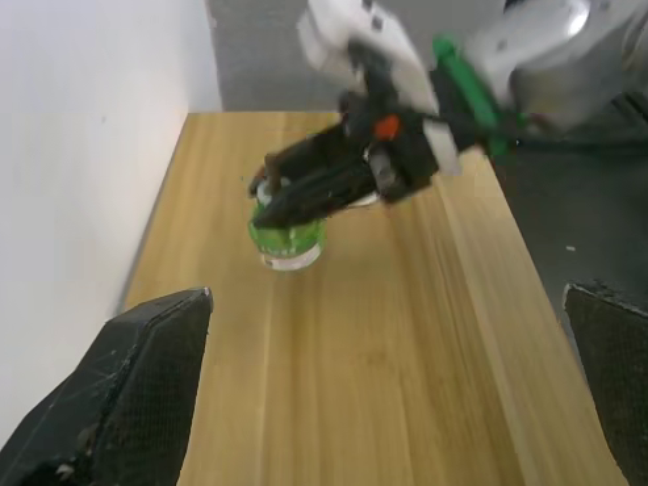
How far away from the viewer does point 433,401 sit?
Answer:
29.8 centimeters
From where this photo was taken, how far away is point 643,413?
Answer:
7.4 centimeters
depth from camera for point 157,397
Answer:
7.4 centimeters
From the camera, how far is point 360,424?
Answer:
29.0 centimeters
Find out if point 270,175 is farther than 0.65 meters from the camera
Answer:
No
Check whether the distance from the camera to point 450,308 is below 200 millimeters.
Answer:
No
